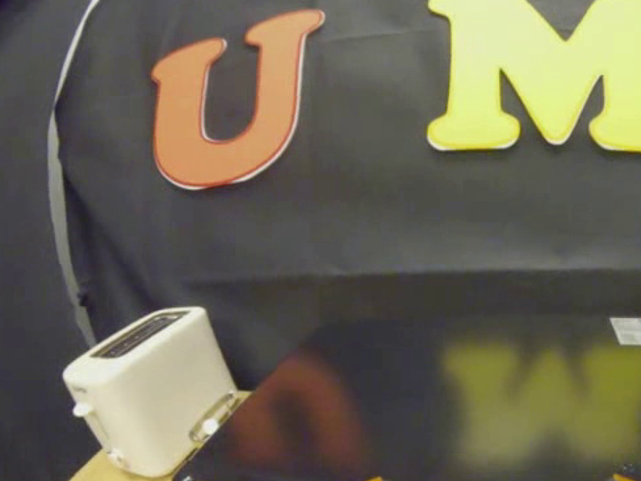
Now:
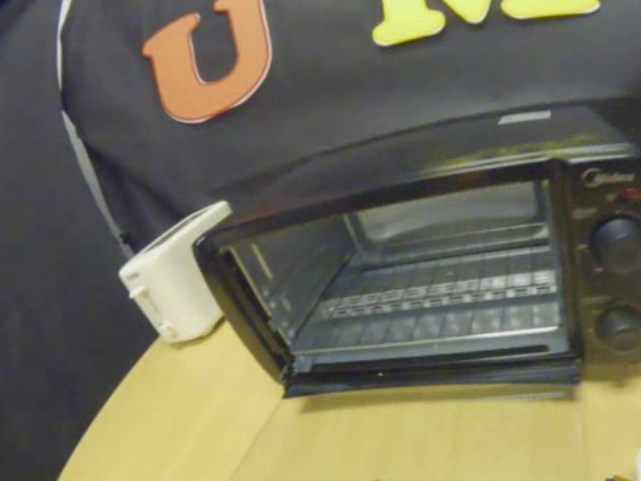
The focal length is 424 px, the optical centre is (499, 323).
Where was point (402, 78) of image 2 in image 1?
[449, 198]
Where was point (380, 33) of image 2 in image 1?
[437, 130]
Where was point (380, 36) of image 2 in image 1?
[436, 134]
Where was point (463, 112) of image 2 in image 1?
[514, 260]
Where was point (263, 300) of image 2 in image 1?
out of view
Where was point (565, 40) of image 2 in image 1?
out of view
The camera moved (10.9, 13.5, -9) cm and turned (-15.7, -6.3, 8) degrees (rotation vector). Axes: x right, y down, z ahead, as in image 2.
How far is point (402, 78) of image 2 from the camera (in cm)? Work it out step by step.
Same point in image 1: (449, 198)
Lens distortion: too large to triangulate
Estimated depth ≈ 54.0 cm
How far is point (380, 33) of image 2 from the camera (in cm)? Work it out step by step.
Same point in image 1: (437, 130)
Lens distortion: too large to triangulate
Estimated depth ≈ 48.9 cm
